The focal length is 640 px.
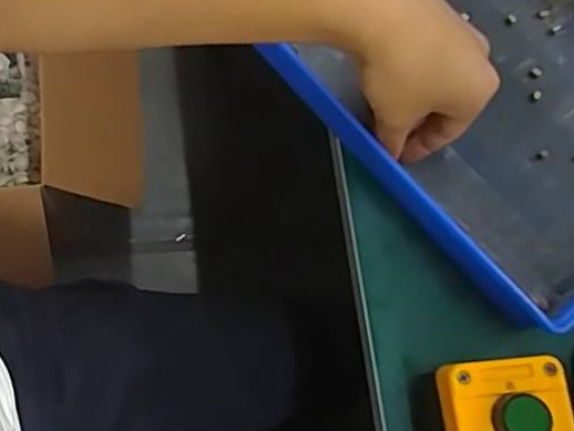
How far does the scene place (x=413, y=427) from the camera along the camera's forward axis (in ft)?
1.423

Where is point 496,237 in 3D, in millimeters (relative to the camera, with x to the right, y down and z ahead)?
(140, 17, 479)

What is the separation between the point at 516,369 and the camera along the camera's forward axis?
0.400 metres

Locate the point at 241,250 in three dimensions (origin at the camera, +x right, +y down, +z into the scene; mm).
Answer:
(-96, 72, 1248)

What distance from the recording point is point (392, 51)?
1.240 ft

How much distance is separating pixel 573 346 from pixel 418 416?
121 mm

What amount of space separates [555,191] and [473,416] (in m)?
0.192

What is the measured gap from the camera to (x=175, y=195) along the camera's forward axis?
1362 millimetres

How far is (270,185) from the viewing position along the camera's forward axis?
49.38 inches

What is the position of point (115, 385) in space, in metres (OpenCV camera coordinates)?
(-0.148, 0.147, 0.524)

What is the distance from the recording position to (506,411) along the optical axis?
38.3 centimetres

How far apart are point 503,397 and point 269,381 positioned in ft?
0.769

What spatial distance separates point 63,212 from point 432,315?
30.62 inches

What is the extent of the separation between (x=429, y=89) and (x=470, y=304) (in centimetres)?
16.2

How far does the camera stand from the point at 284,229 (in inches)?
48.99

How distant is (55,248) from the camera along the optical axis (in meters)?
1.089

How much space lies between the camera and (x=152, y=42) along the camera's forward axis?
0.381 meters
